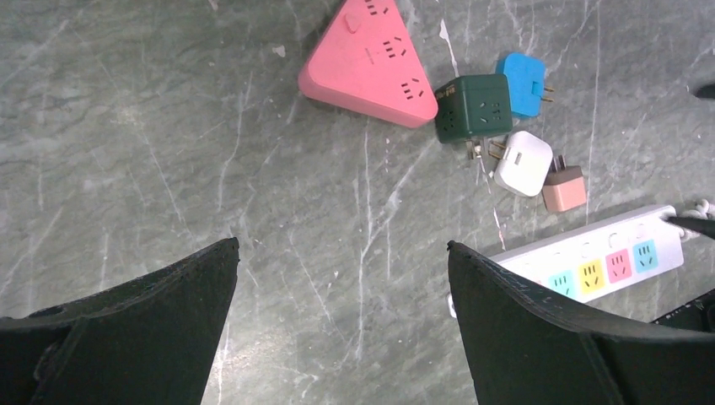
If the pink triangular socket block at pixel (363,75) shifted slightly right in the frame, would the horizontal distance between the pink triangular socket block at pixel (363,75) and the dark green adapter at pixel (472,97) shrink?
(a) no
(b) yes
(b) yes
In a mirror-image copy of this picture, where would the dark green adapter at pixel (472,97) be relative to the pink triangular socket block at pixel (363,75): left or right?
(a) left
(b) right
(a) left
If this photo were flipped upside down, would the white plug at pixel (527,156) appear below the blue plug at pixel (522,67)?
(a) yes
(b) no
(b) no
